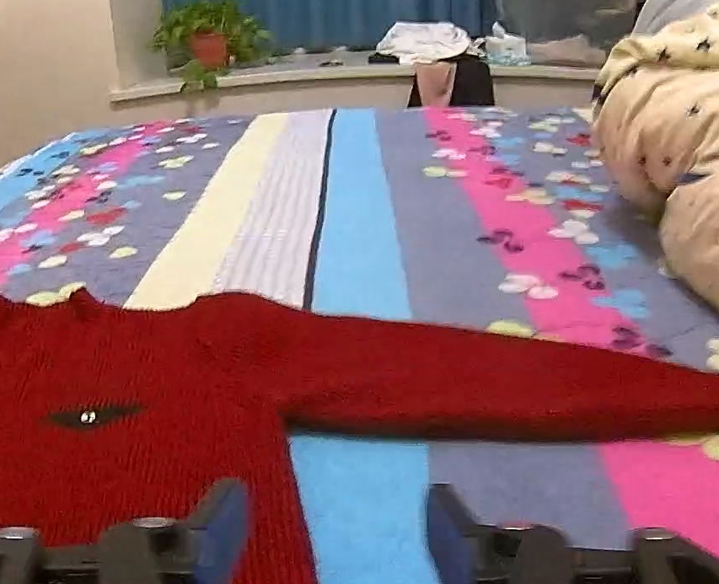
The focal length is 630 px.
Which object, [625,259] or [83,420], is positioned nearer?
[83,420]

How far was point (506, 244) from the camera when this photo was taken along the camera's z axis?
0.793 m

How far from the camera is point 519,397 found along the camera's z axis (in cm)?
45.8

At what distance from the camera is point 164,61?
2265 mm

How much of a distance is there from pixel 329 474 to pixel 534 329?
0.275 meters

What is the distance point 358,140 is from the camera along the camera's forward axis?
1315mm

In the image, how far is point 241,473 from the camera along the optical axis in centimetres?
39.0

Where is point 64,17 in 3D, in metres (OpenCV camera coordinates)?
(-1.009, -0.982, 1.889)

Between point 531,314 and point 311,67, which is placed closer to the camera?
point 531,314

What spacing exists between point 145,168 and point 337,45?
162.5 centimetres

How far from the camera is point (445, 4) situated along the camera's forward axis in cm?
245.0

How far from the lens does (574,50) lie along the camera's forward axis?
2.035 metres

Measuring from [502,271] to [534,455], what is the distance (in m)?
0.329

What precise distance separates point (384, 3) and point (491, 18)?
0.451 metres

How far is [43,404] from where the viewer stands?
1.524ft

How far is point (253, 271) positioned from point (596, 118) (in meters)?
0.485

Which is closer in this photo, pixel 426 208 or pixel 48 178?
pixel 426 208

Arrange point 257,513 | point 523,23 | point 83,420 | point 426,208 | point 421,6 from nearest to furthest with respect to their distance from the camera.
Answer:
point 257,513 < point 83,420 < point 426,208 < point 523,23 < point 421,6

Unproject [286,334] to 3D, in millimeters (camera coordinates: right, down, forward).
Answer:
(-63, 36, 545)

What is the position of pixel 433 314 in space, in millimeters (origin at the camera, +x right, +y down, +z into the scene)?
(73, 22, 623)

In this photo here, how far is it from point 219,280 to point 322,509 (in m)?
0.384

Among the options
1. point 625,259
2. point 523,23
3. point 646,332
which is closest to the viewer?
point 646,332

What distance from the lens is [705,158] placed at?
2.000 feet
